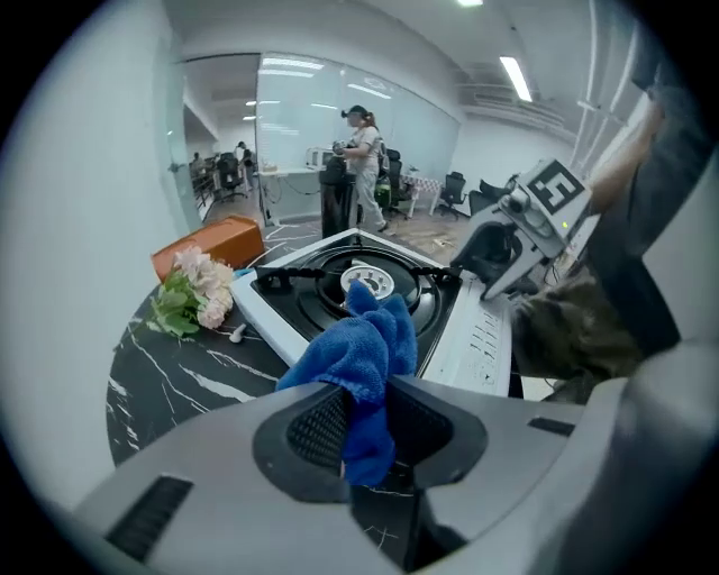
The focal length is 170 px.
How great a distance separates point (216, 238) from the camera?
0.981 ft

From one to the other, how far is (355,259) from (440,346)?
0.538ft

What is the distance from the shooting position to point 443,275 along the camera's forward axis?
0.749 ft

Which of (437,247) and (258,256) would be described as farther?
(437,247)

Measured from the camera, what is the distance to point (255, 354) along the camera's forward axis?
20.4 cm

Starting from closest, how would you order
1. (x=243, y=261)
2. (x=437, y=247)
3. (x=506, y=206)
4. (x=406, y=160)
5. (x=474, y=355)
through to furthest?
(x=474, y=355) → (x=506, y=206) → (x=243, y=261) → (x=437, y=247) → (x=406, y=160)

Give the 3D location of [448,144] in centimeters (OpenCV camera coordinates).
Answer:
(198.1, -333.8, 291.5)

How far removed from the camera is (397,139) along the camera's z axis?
95.62 inches

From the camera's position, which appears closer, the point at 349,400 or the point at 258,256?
the point at 349,400

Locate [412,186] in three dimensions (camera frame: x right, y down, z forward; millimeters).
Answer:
(979, -1992, 2912)

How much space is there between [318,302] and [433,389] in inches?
5.42

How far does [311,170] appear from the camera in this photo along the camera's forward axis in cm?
176.9

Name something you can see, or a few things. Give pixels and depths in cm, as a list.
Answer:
- blue cloth (363, 350): 9.9 cm

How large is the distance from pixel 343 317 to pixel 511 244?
24.0 cm

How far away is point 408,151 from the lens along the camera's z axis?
2678 millimetres

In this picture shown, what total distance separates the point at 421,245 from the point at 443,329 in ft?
7.224

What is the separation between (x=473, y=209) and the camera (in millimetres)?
1135

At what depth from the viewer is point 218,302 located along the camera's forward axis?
21.3 centimetres
